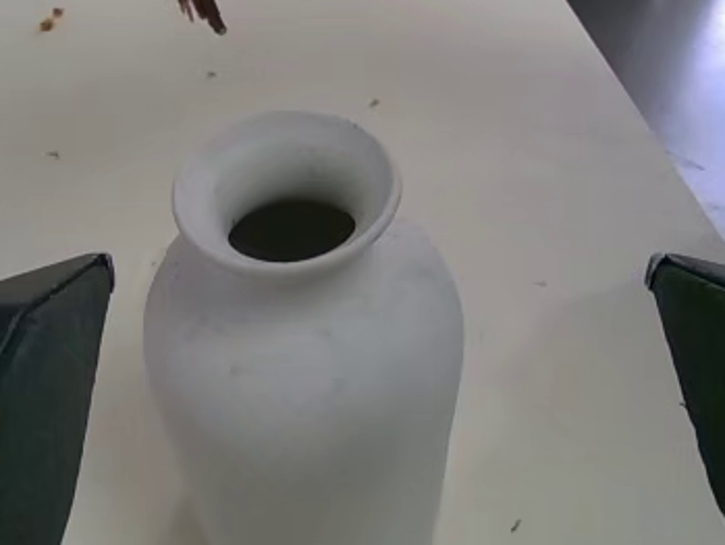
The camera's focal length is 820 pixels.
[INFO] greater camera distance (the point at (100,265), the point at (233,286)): point at (233,286)
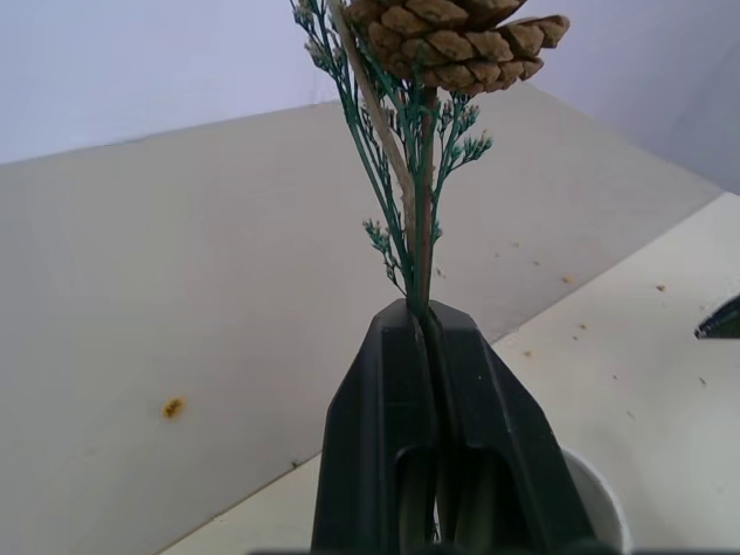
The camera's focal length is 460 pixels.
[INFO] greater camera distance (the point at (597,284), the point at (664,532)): point at (597,284)
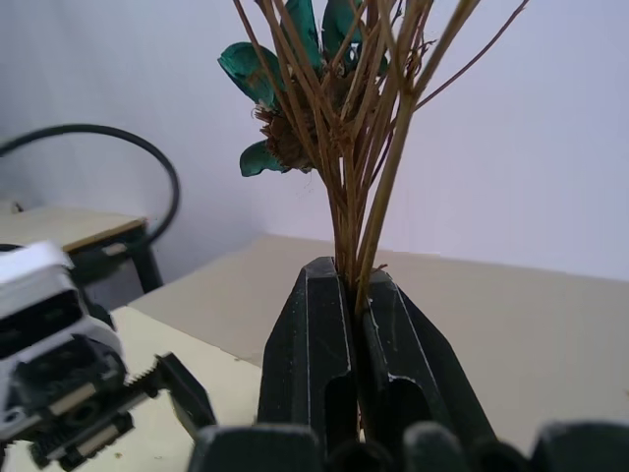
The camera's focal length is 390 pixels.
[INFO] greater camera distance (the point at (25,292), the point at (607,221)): point at (607,221)
